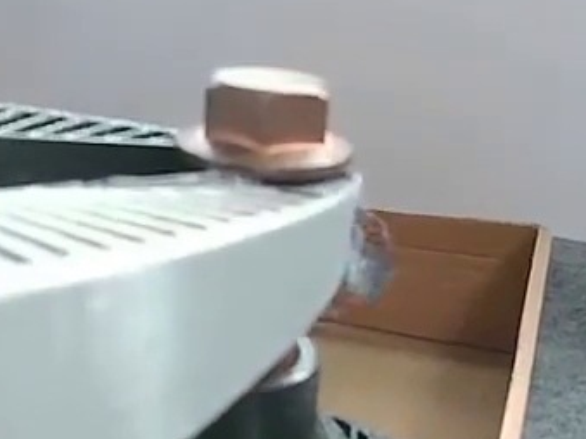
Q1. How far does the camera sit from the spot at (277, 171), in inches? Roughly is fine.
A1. 4 in, roughly.

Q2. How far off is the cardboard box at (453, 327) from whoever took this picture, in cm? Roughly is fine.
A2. Approximately 35 cm.

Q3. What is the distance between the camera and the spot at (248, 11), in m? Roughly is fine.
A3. Looks like 0.44 m.

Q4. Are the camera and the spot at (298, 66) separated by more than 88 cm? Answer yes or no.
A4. No.

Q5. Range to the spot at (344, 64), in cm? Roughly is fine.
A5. About 44 cm from the camera.

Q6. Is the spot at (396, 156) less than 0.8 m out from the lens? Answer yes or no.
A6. Yes.

